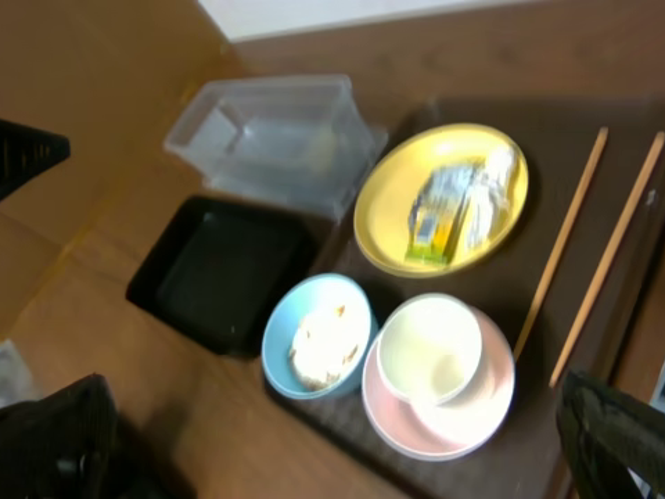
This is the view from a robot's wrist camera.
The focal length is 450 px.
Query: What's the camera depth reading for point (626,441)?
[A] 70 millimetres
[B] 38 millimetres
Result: [A] 70 millimetres
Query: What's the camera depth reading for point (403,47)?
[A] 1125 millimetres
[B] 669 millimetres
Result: [B] 669 millimetres
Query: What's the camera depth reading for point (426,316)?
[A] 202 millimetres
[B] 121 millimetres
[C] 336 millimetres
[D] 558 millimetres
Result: [C] 336 millimetres
